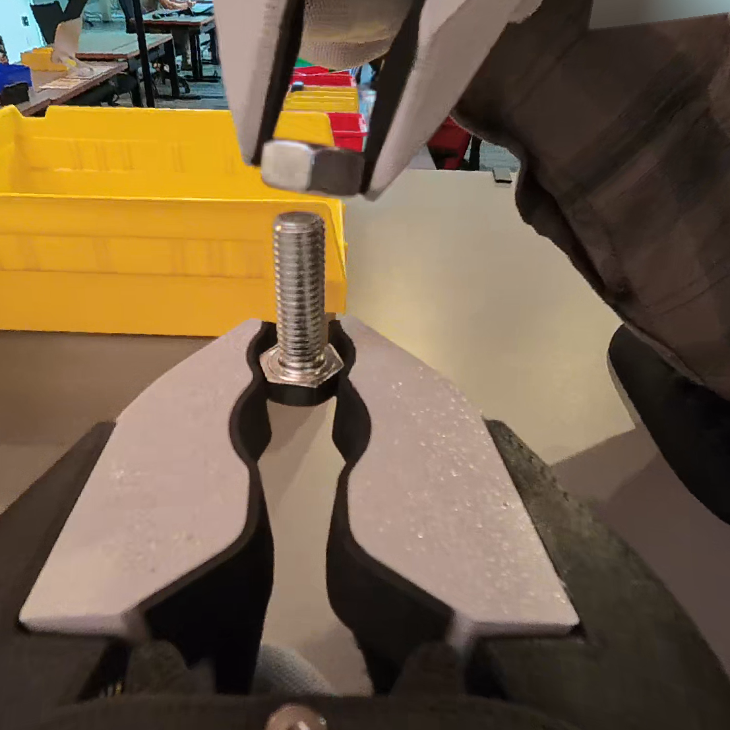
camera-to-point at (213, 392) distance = 9.8cm
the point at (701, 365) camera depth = 28.8cm
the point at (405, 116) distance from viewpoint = 8.9cm
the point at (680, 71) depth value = 21.0cm
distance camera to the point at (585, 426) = 32.4cm
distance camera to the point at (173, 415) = 9.1cm
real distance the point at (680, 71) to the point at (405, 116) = 17.3cm
